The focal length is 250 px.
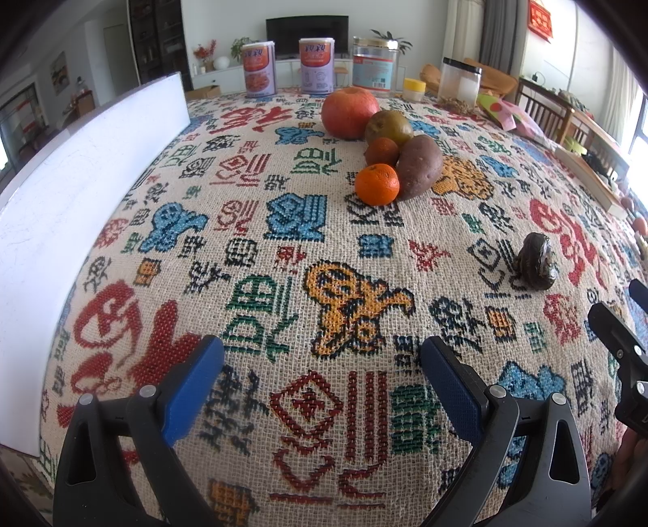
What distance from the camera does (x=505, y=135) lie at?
1.092ft

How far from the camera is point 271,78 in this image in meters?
0.375

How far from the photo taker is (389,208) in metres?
0.174

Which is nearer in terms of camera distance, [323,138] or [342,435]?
[342,435]

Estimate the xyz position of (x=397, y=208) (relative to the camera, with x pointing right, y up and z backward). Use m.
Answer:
(0.056, 0.043, -0.173)

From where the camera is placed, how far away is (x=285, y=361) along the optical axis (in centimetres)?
10.9

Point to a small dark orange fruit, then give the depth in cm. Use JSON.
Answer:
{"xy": [382, 151], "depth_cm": 18.7}

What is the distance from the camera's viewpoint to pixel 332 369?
10.7cm

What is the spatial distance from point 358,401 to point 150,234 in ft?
0.605

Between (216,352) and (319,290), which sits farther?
(319,290)

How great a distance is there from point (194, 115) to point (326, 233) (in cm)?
41.0

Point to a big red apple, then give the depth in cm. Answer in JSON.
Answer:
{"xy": [350, 112], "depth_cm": 21.6}

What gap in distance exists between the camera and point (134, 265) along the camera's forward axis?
14.5 centimetres

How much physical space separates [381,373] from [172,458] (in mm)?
92

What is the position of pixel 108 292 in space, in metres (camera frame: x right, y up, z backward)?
(-0.151, -0.017, -0.130)

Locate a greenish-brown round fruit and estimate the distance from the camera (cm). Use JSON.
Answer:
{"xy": [388, 126], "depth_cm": 19.7}

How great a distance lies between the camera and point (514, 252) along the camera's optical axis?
5.90 inches

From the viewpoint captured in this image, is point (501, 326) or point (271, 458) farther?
point (501, 326)

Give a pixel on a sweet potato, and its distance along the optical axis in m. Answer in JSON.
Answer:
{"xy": [419, 165], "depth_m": 0.168}

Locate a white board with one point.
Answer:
(81, 194)

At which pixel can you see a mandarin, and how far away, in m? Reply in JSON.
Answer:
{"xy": [376, 185], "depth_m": 0.159}

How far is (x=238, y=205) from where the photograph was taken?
0.179 meters

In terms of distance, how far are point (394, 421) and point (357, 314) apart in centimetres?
5.6
